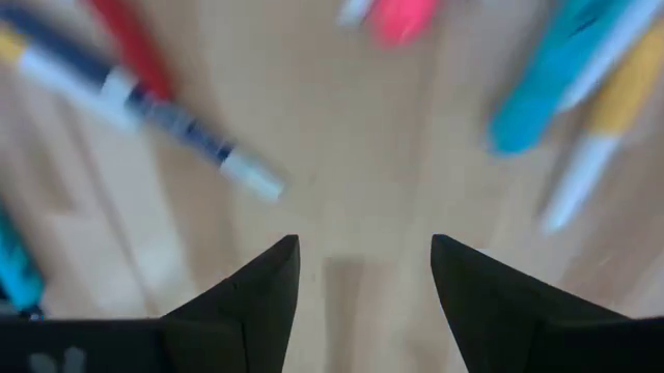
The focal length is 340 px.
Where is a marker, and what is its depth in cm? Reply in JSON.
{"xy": [626, 92], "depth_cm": 12.2}
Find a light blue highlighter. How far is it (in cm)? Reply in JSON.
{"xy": [586, 17], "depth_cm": 10.7}
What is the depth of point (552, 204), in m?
0.16
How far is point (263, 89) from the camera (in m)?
0.14
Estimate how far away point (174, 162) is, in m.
0.17
